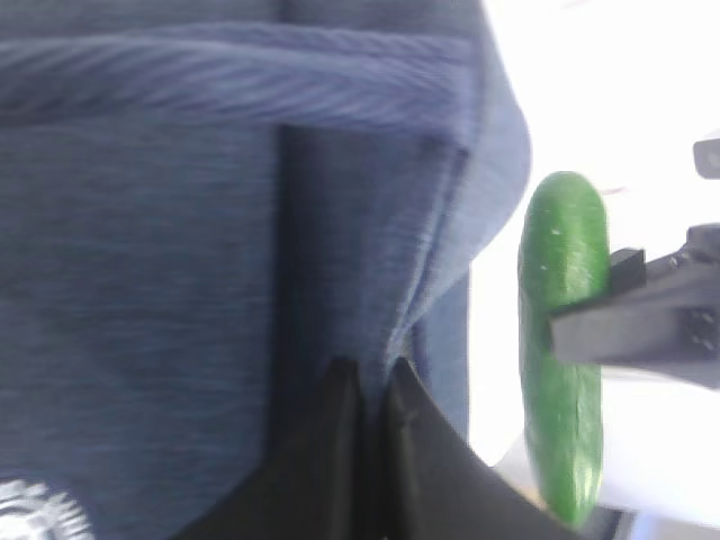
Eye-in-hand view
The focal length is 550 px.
[request] Looking at this photo, what's the depth of the spot at (x=393, y=402)? (in centimetres)
[reply] 9.7 cm
[request] How far is the spot at (x=297, y=432) from me, looking through this camera? (in centimetres)
[reply] 8.7 cm
[request] Order the spot at (x=258, y=516) and the spot at (x=422, y=403) by distance to the camera: which is closest?
[reply] the spot at (x=258, y=516)
[request] Work out how far the spot at (x=462, y=495) is from the camera's viewpoint. (in centimetres)
[reply] 7.0 cm
[request] camera to the spot at (x=393, y=378) distance pls
(in centimetres)
[reply] 10.6 cm
